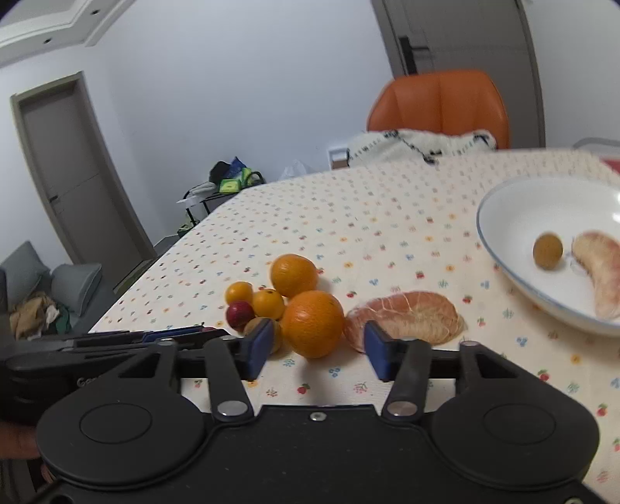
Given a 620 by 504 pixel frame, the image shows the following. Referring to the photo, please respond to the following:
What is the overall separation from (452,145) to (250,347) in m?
0.801

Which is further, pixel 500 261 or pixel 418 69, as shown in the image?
pixel 418 69

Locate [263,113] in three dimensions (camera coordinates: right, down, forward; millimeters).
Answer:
(-350, -914, 1674)

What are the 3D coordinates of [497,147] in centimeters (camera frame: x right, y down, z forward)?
(48.3, -29.2, 63.0)

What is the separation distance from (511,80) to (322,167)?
1.304 meters

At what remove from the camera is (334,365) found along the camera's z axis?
0.170 metres

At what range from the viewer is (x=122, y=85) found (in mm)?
1753

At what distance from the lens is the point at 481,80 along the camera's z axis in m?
0.630

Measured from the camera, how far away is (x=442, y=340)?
157mm

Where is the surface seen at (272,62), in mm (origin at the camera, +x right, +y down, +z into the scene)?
(-278, -1179, 1461)

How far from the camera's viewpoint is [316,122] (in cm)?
162.9

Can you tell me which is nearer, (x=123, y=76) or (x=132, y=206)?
(x=123, y=76)

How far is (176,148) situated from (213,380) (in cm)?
239.4

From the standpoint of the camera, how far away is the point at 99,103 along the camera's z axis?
5.896 feet

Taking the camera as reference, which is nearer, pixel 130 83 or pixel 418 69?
pixel 418 69

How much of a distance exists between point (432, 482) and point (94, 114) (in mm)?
2944

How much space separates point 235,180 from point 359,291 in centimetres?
178.2

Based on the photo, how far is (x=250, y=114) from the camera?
169.8 centimetres

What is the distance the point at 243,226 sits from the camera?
411 mm

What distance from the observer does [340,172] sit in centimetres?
51.3

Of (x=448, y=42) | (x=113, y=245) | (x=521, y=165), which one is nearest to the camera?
(x=521, y=165)

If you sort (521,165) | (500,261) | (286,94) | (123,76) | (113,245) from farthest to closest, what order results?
(113,245)
(123,76)
(286,94)
(521,165)
(500,261)

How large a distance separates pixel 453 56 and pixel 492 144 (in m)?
0.976
